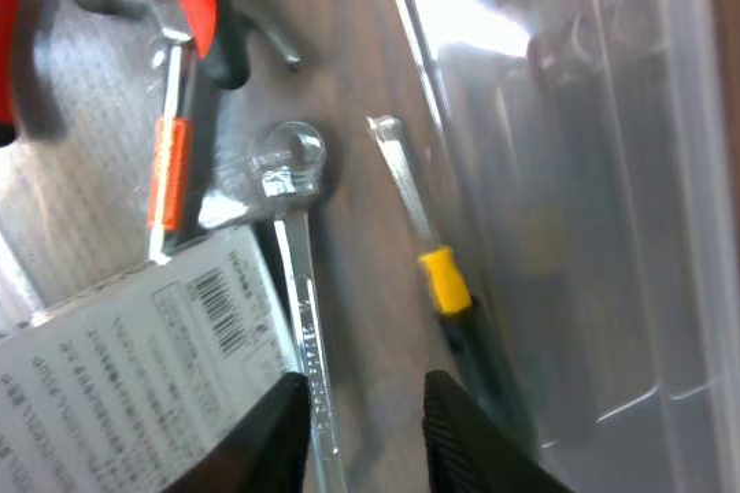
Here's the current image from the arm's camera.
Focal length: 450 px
Quick one: is the screwdriver at pixel (474, 344) leftward of the tool tip? Reply YES or NO.
Answer:
NO
How much approach distance remains between the fingertips and the screwdriver at pixel (474, 344)? Roughly is fine.
Answer:
0.08 meters
